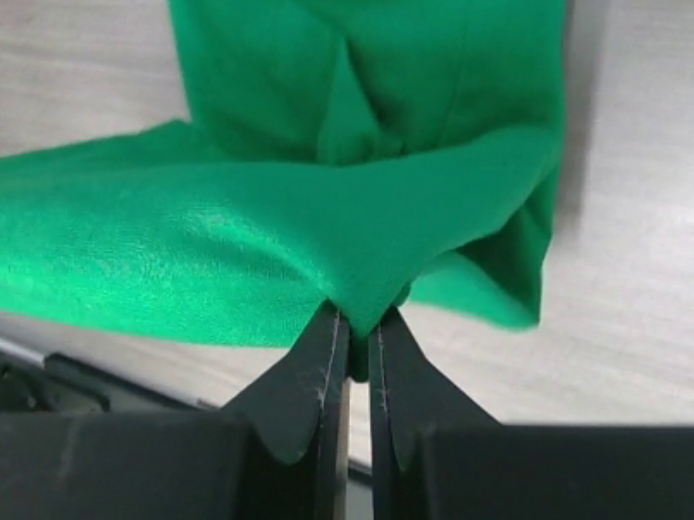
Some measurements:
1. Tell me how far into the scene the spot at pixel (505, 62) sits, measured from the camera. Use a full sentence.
The camera is separated from the spot at pixel (505, 62) by 26.0 centimeters.
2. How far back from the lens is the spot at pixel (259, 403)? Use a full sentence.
Relative to the camera, the spot at pixel (259, 403) sits at a depth of 8.7 centimeters.
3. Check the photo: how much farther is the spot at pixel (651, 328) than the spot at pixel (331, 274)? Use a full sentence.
Depth-wise, the spot at pixel (651, 328) exceeds the spot at pixel (331, 274) by 15.5 centimeters.
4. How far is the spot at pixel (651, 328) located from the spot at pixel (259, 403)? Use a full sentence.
A string stretched from the spot at pixel (651, 328) to the spot at pixel (259, 403) would measure 25.1 centimeters.
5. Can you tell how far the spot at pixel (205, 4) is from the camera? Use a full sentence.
From the viewpoint of this photo, the spot at pixel (205, 4) is 31.7 centimeters away.
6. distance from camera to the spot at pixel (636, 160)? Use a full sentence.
The spot at pixel (636, 160) is at a depth of 26.4 centimeters.
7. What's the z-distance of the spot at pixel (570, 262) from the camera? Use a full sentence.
The image puts the spot at pixel (570, 262) at a depth of 29.7 centimeters.
